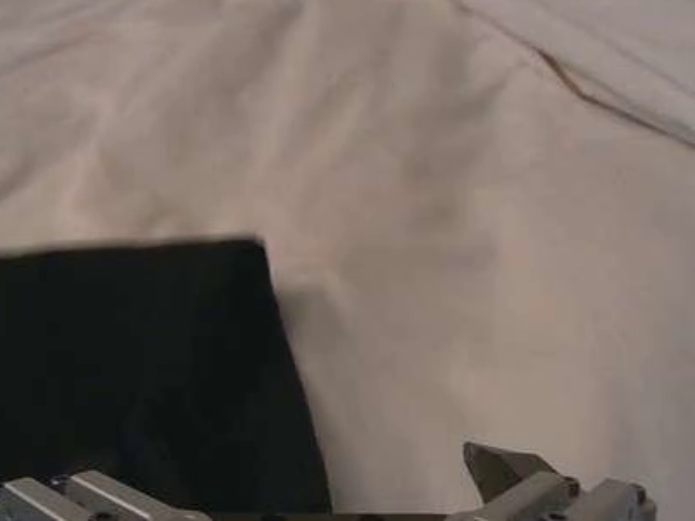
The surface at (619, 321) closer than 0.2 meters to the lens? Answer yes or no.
No
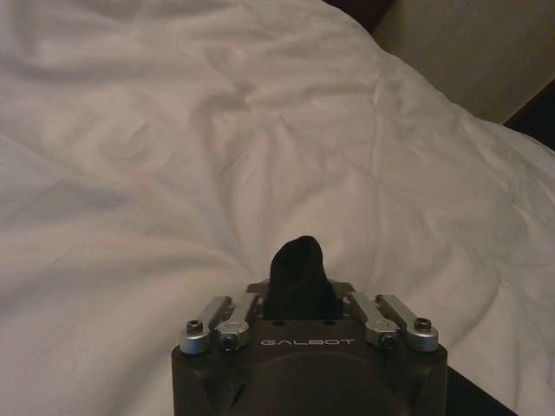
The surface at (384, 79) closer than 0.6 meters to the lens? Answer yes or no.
No
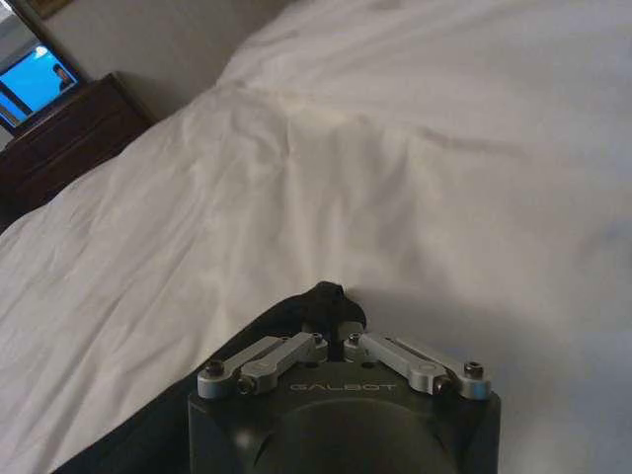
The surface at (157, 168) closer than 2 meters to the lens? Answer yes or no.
Yes
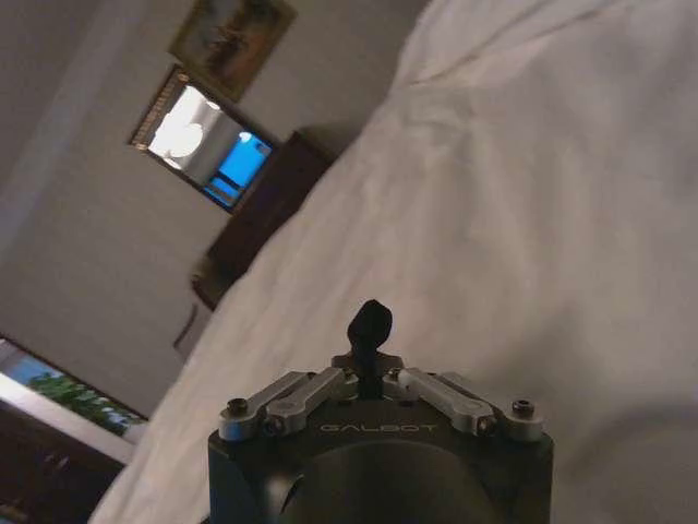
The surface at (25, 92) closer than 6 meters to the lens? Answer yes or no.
Yes
